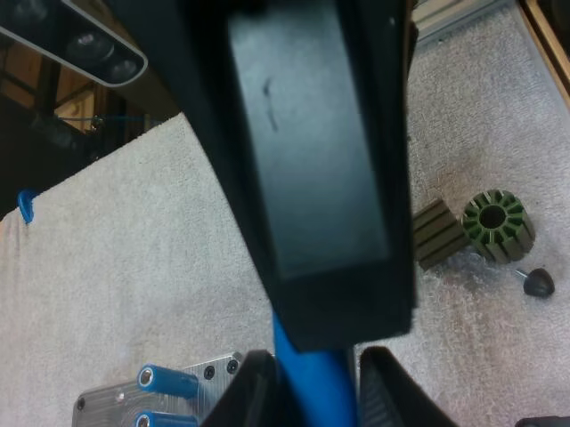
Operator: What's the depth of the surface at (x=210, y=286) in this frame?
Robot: approx. 52.3cm
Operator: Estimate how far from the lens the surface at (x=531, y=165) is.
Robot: approx. 40.4cm
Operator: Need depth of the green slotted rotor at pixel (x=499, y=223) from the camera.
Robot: approx. 36.5cm
